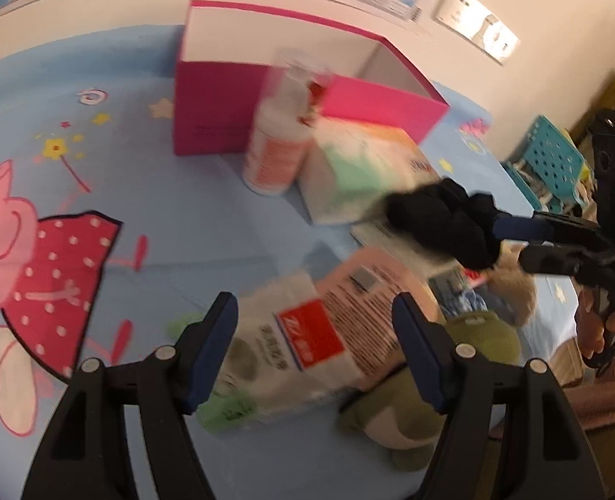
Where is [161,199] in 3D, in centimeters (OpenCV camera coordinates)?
(-11.3, -3.7, 18.9)

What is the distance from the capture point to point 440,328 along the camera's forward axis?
0.086m

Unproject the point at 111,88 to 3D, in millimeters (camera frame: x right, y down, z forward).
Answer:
(-248, -193, 233)

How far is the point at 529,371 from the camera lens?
0.187 ft

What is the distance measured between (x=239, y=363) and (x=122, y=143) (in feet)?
0.718

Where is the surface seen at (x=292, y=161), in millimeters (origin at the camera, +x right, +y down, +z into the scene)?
(-12, -66, 199)

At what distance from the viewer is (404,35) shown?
1.117ft

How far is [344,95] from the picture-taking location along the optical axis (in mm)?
208

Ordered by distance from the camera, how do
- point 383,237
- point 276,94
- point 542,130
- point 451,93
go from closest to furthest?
point 276,94 < point 383,237 < point 451,93 < point 542,130

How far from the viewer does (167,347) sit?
2.99 inches

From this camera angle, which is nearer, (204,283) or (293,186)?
(204,283)

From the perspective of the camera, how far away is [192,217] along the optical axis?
19.1 centimetres

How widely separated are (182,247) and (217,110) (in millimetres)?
108

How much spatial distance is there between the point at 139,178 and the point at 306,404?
20.6 cm

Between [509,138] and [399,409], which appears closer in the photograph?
[399,409]

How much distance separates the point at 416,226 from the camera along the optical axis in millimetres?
191

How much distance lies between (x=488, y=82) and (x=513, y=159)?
16.49 inches

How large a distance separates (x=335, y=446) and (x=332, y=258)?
0.137 metres

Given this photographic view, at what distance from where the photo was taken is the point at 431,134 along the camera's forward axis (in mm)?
405

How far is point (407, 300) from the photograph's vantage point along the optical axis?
105mm

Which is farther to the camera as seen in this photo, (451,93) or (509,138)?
(509,138)

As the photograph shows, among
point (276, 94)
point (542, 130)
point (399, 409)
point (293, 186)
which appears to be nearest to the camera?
point (399, 409)

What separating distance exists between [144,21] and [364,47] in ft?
1.064
